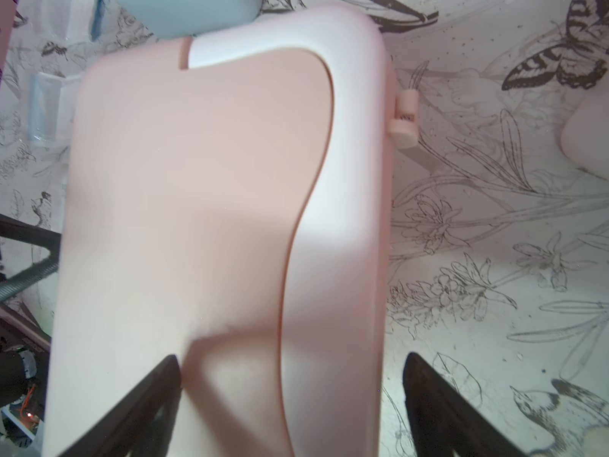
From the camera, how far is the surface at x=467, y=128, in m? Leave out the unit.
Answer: 0.213
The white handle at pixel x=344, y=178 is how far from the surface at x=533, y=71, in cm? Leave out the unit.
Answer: 22.1
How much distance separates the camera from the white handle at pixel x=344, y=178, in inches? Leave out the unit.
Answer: 3.3
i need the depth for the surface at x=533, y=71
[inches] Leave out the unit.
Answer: 8.0
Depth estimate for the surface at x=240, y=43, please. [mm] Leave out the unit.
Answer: 99
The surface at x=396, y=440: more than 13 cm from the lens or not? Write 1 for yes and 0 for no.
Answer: 1
